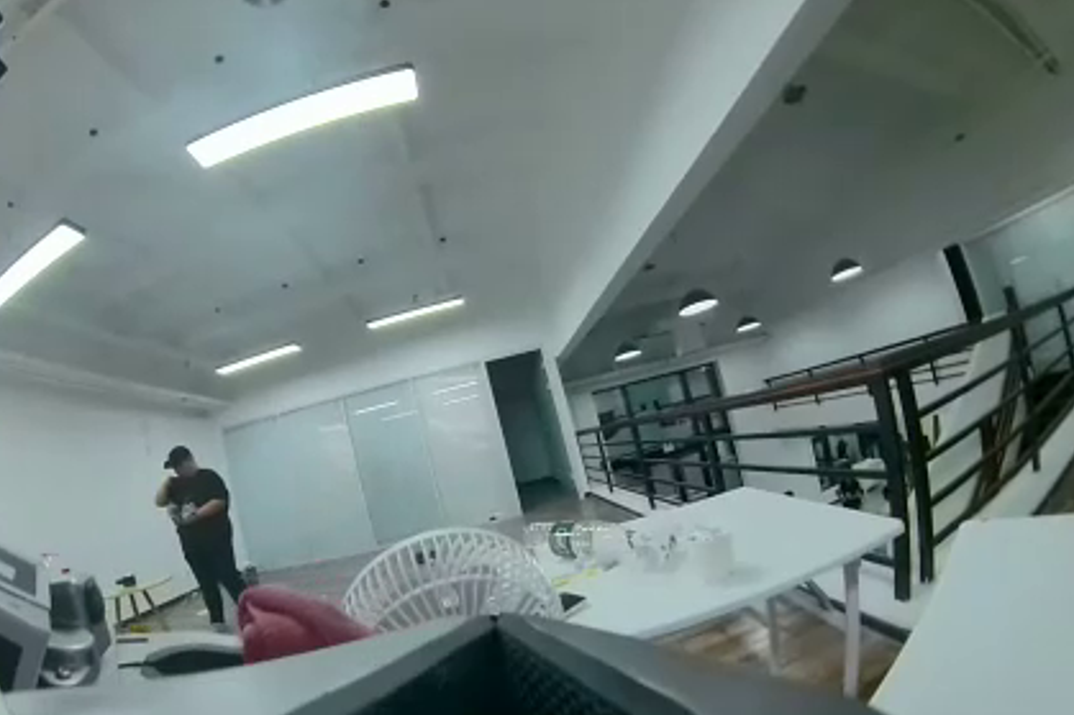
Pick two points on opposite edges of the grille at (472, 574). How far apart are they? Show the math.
True size ≈ 11.5 cm
Edge pixels: (350, 586), (542, 568)
Size in pixels = sqrt((542 - 350)^2 + (586 - 568)^2) = 193 px
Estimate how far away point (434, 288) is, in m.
5.090
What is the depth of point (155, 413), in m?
4.080
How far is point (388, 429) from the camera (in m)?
5.164
